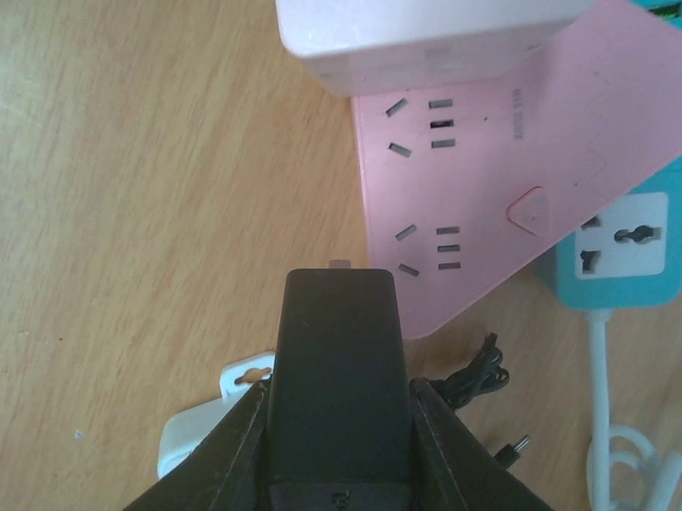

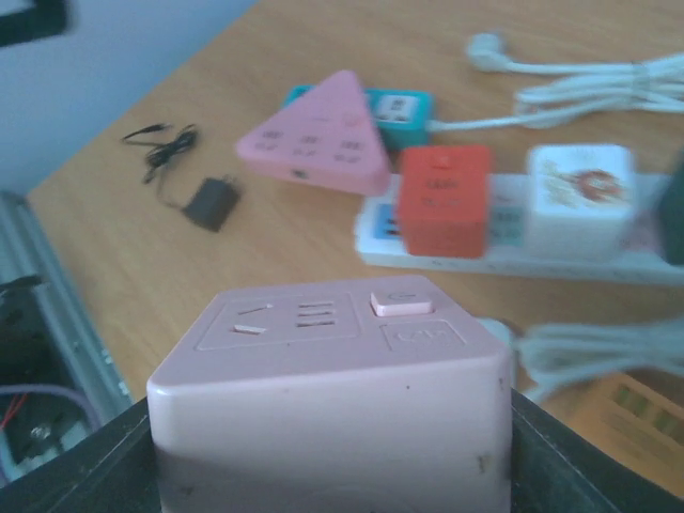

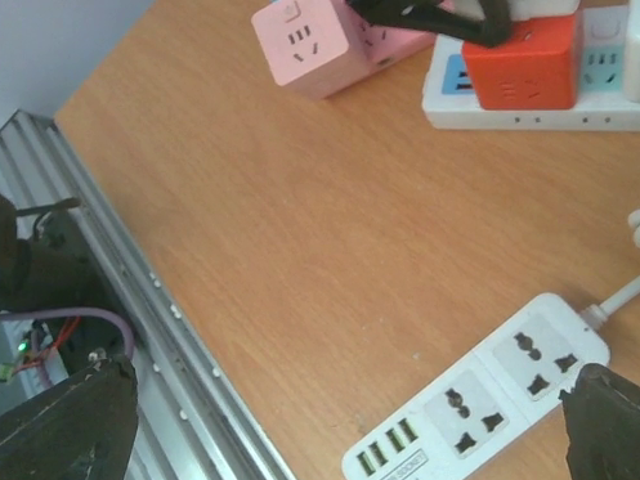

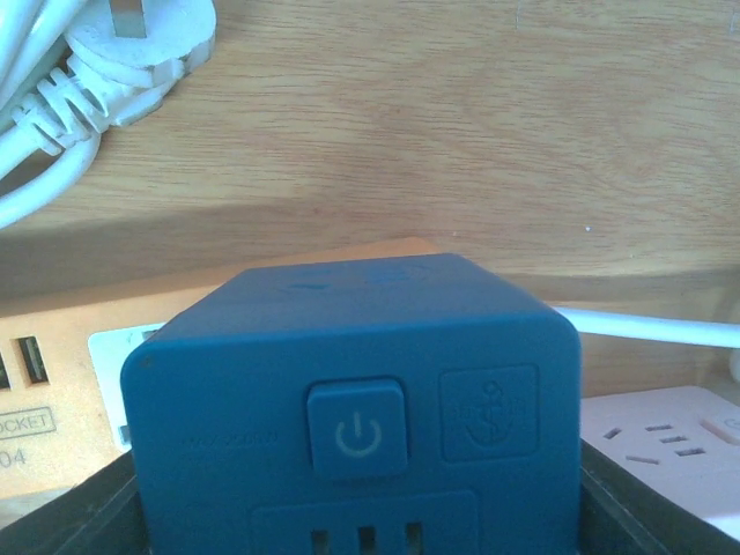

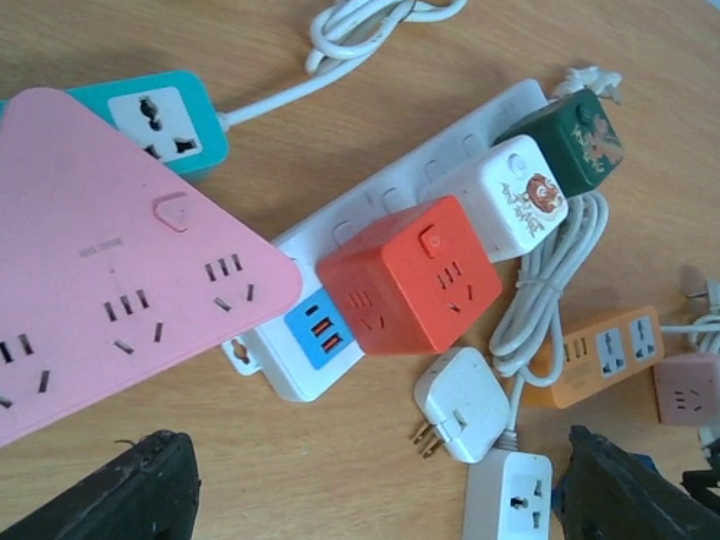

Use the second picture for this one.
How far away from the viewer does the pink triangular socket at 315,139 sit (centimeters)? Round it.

37cm

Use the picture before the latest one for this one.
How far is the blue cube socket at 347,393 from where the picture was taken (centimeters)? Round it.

6cm

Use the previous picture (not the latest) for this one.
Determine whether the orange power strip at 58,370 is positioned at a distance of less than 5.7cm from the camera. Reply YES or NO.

NO

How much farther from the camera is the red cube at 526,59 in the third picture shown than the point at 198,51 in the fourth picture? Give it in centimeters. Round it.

15cm

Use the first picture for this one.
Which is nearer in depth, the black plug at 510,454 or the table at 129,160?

the table

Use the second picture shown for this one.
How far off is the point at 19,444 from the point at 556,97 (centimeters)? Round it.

56cm

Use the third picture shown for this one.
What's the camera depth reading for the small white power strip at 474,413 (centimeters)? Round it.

27cm

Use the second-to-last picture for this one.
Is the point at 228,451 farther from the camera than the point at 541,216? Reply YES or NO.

NO

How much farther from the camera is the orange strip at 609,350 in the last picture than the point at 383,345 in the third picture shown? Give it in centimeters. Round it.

9cm

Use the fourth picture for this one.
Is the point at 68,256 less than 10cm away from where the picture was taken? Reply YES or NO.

NO

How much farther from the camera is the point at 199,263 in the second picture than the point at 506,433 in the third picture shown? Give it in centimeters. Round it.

16cm

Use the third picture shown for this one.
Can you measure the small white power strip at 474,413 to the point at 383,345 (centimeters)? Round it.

8cm

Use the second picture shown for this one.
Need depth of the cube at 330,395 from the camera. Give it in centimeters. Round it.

7cm

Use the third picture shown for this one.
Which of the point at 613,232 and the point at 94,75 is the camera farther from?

the point at 94,75

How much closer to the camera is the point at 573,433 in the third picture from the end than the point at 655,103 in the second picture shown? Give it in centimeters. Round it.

25cm

